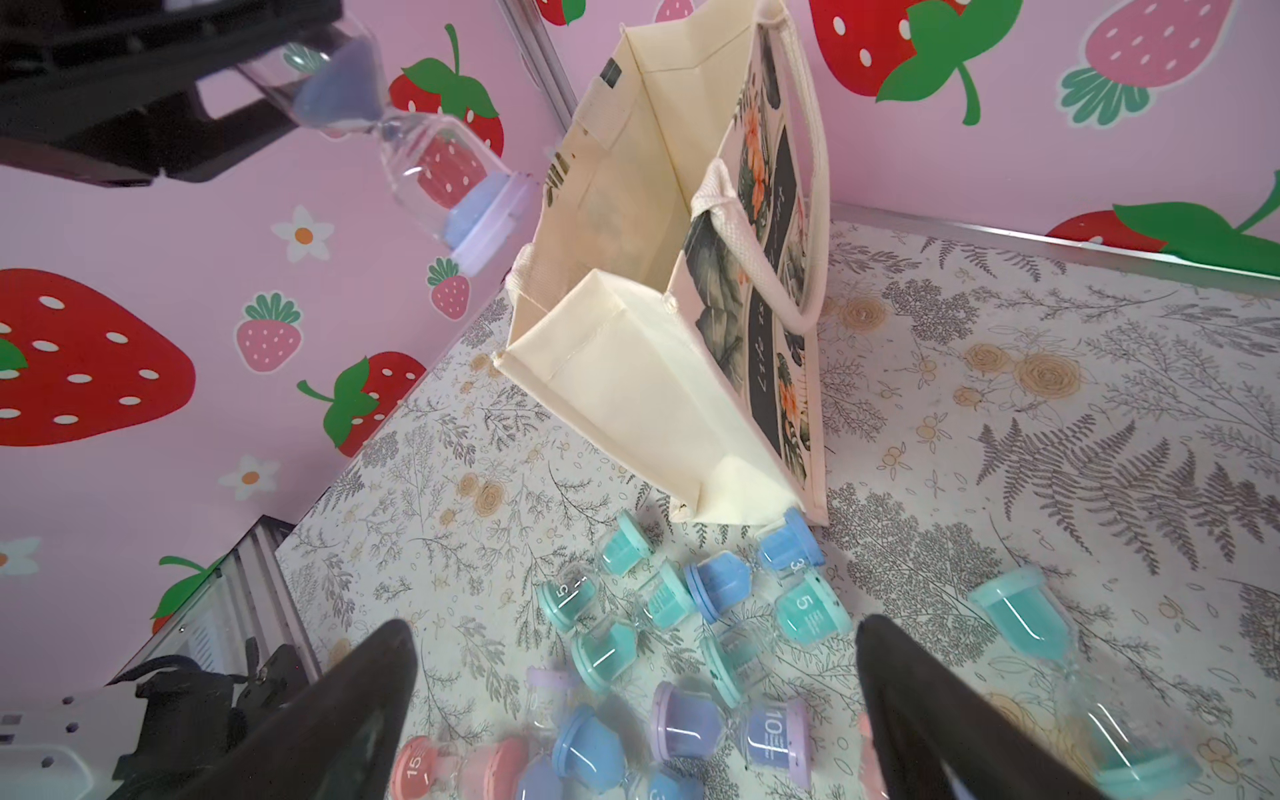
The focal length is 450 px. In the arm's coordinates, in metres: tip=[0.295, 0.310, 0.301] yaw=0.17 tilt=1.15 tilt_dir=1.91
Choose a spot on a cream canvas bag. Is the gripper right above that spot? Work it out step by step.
Cream canvas bag: pixel (620, 312)
Going straight down, the gripper lands at: (773, 723)
Gap right in the image ≈ -0.024 m
Gap up in the image ≈ 0.149 m
Image right, in the arm's axes = (cos(yaw), sin(yaw)) = (cos(0.17), sin(0.17)) = (0.986, 0.169)
Image up, in the arm's axes = (-sin(yaw), cos(yaw)) = (-0.169, 0.986)
Move = gap right × image right + gap up × image up = -0.024 × (0.986, 0.169) + 0.149 × (-0.169, 0.986) = (-0.049, 0.143) m
New position = tip + move = (0.295, 0.310) + (-0.049, 0.143) = (0.246, 0.453) m
Distance to move = √((-0.049)² + 0.143²) = 0.151 m
Lined up (within 0.02 m)? 0.151 ≥ 0.02, so no
